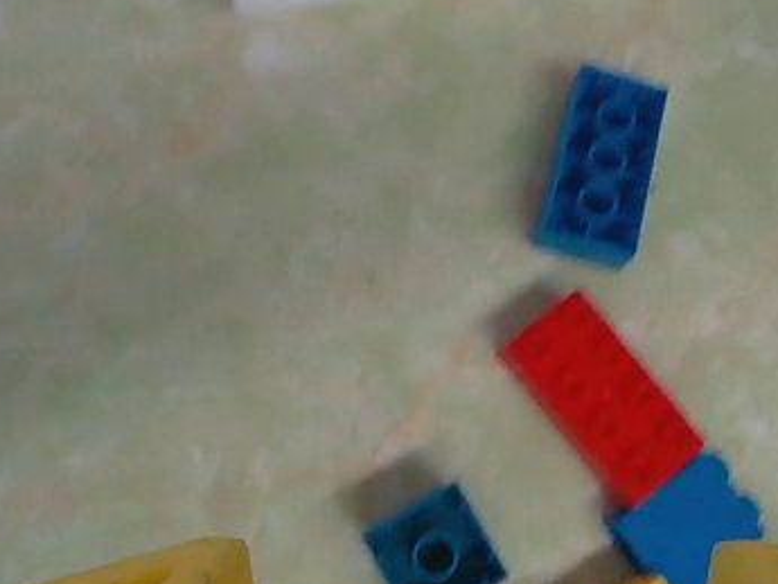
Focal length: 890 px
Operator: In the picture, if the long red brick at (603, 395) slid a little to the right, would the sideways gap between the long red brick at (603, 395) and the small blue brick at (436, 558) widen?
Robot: yes
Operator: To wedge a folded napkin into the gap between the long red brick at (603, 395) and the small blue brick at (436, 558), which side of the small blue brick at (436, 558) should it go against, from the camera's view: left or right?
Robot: right
